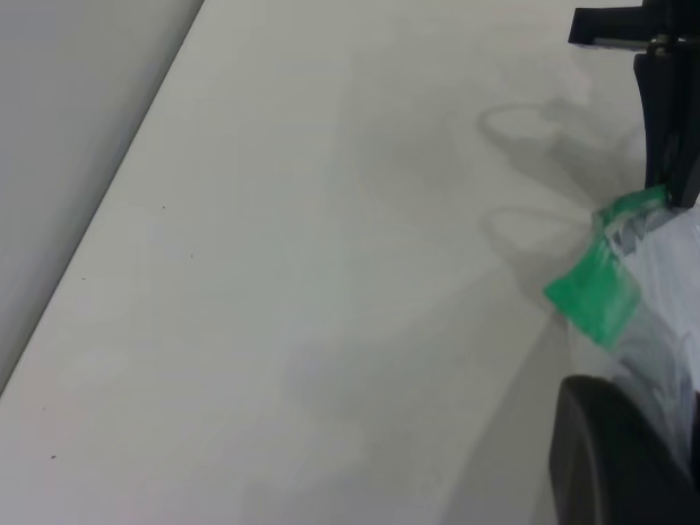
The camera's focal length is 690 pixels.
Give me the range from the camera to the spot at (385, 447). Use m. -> 0.300 m
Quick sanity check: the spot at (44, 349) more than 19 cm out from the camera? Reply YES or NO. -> YES
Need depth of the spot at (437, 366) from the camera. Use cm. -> 32.6 cm
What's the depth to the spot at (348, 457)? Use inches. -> 11.7 in
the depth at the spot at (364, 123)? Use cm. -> 42.7 cm
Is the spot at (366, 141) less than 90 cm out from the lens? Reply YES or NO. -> YES
